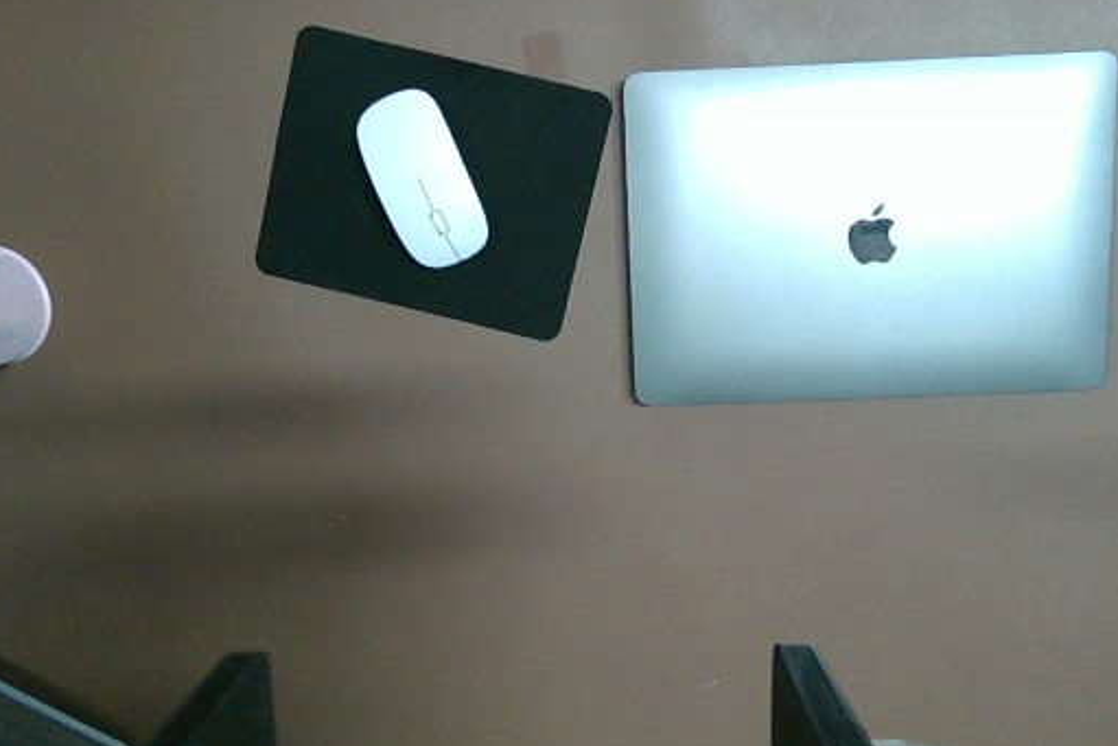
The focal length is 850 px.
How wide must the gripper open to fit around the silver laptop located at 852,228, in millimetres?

206 millimetres

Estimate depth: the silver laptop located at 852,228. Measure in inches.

20.8 inches

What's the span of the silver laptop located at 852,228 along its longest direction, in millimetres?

298 millimetres

